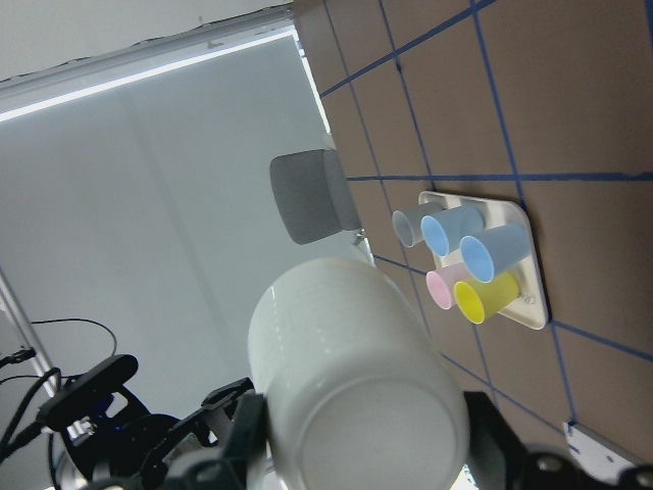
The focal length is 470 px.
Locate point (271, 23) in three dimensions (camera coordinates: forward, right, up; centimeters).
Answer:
(125.5, -15.0, 58.5)

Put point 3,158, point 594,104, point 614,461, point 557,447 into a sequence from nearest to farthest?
point 594,104
point 614,461
point 557,447
point 3,158

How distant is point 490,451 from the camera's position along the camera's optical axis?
127mm

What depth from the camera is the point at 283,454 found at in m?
0.131

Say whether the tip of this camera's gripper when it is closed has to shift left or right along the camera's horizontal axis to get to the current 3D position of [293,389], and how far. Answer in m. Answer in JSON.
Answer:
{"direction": "left", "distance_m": 0.021}

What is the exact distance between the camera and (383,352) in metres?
0.129

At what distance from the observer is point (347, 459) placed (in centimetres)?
13.1

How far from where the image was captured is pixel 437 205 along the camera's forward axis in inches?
36.02

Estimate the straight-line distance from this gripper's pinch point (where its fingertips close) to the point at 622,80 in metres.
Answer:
0.485

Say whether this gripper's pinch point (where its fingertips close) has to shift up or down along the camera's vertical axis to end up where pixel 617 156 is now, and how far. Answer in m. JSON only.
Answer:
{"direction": "up", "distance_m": 0.155}

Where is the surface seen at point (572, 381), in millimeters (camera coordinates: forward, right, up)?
(749, 386, -216)

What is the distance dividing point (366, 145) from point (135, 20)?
0.827 metres

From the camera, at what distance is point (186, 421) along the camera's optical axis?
369 mm

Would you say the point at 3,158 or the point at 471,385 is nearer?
the point at 471,385

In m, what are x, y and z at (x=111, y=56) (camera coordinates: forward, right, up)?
(1.126, -0.516, 0.448)

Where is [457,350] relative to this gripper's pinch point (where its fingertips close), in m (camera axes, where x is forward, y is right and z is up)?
(0.936, 0.286, -0.186)

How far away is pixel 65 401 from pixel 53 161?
197.8 centimetres

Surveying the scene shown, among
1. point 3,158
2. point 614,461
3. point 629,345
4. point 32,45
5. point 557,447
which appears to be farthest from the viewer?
point 3,158

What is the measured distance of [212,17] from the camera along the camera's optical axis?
51.78 inches

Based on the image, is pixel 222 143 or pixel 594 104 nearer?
pixel 594 104

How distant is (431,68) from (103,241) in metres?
1.836

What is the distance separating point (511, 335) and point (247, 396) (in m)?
0.801

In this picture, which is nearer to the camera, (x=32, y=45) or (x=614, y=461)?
(x=614, y=461)

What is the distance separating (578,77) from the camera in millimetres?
526

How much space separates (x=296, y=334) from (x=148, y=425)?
29.3 cm

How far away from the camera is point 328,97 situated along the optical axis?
1242 mm

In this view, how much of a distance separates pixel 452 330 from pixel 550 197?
508 millimetres
